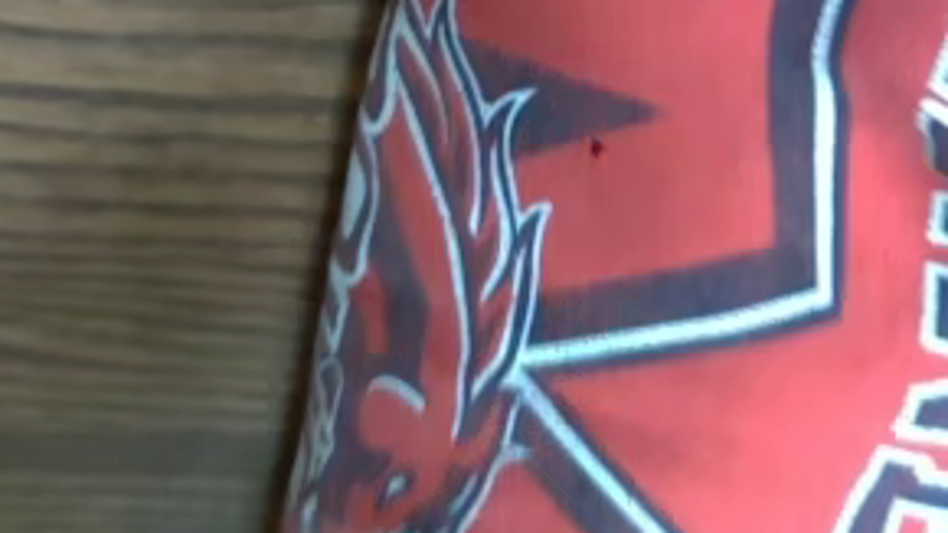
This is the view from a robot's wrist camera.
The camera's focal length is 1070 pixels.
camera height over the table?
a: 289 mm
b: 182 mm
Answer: b
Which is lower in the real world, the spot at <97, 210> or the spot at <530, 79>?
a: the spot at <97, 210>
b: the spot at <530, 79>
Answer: a
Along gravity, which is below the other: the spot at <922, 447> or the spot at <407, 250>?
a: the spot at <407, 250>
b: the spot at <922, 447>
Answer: a
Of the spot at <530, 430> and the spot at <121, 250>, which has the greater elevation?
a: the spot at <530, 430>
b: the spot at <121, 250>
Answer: a
